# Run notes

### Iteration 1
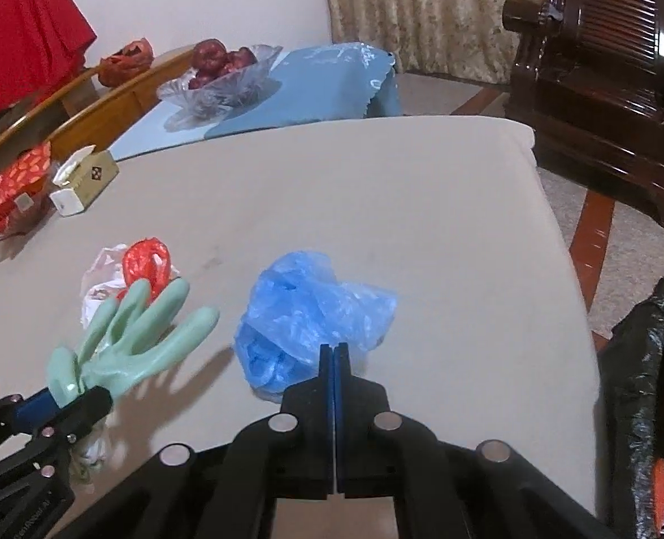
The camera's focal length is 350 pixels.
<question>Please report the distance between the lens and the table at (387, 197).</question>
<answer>335 mm</answer>
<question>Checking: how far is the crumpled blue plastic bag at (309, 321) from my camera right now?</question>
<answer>195 mm</answer>

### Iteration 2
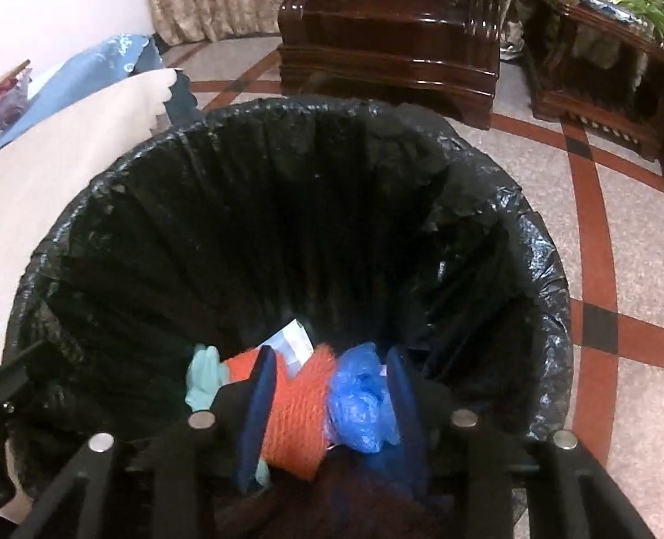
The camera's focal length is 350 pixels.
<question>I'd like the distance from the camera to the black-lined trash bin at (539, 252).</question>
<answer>149 mm</answer>
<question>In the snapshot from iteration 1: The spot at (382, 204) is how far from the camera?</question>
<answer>329 mm</answer>
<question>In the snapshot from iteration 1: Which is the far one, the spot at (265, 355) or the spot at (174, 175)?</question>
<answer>the spot at (174, 175)</answer>
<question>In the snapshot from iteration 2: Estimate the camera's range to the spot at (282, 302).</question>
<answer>373 mm</answer>
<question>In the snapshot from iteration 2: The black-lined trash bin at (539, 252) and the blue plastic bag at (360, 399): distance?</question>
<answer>198 mm</answer>
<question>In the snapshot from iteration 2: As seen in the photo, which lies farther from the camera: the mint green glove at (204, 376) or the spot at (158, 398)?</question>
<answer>the mint green glove at (204, 376)</answer>
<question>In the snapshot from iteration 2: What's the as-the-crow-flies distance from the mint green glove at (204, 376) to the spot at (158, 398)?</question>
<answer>57 mm</answer>
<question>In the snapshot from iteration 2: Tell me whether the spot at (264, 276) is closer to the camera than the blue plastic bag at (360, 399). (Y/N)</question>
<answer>N</answer>
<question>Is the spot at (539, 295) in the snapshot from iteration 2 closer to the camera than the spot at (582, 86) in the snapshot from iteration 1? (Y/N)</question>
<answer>Y</answer>
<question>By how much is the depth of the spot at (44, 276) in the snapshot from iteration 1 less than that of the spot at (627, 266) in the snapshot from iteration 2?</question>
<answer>315 mm</answer>
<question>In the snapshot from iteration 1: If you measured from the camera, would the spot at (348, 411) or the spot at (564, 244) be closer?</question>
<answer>the spot at (348, 411)</answer>
